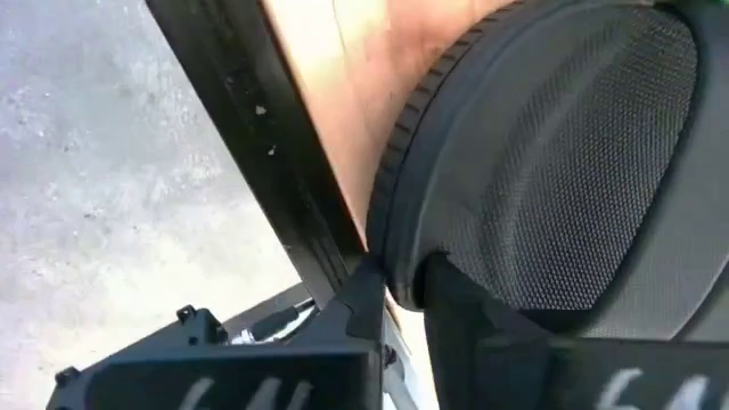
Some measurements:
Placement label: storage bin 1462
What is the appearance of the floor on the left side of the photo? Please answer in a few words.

Light grey with a mottled surface

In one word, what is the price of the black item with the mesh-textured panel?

Unknown

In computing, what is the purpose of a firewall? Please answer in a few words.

Filtering network traffic for security

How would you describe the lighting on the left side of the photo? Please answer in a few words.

Bright, somewhat washed out

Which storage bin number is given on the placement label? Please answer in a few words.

Storage bin 1462

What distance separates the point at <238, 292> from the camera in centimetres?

100.7 cm.

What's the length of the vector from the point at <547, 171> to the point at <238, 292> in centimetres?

101.2 cm.

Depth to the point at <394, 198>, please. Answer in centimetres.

9.5 cm.

